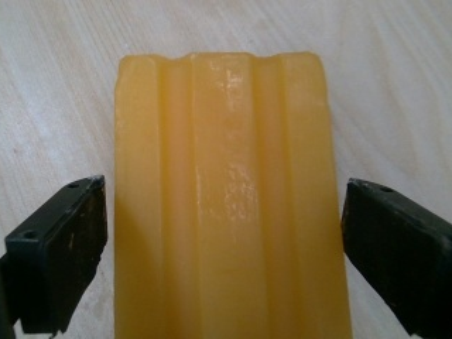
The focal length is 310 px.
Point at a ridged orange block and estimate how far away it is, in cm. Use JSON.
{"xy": [226, 198], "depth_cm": 8.2}
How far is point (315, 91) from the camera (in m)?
0.10
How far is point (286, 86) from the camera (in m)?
0.10
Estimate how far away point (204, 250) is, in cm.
8.2
